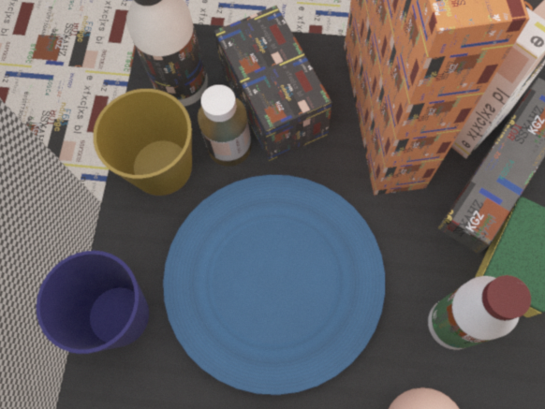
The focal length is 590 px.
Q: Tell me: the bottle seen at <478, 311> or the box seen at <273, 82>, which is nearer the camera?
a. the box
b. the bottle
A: b
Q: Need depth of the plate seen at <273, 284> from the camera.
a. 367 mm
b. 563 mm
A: b
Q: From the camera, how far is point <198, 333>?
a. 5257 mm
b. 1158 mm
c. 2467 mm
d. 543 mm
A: d
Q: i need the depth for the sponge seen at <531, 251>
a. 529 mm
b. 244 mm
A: a
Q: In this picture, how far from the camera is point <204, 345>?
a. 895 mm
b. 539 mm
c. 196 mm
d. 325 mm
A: b
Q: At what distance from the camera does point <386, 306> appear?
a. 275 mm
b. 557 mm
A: b
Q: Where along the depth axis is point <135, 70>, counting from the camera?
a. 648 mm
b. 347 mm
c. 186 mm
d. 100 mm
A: a
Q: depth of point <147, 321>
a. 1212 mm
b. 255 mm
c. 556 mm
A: c
